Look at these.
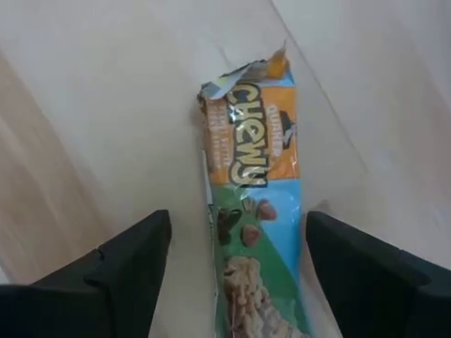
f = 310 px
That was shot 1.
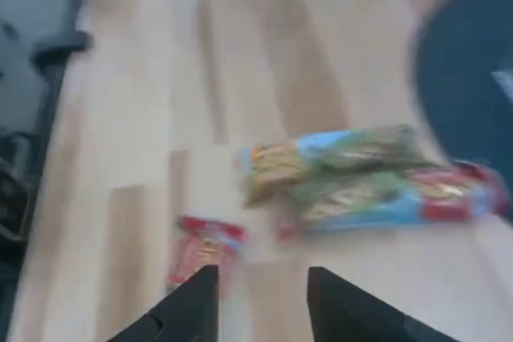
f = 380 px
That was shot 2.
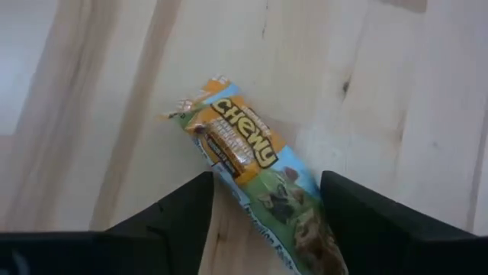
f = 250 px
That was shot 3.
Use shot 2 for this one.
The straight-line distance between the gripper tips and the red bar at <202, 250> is 11.5 centimeters.
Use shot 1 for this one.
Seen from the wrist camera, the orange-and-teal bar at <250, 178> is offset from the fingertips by 0.3 centimeters right.
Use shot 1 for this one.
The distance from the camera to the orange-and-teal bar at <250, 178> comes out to 9.8 centimeters.
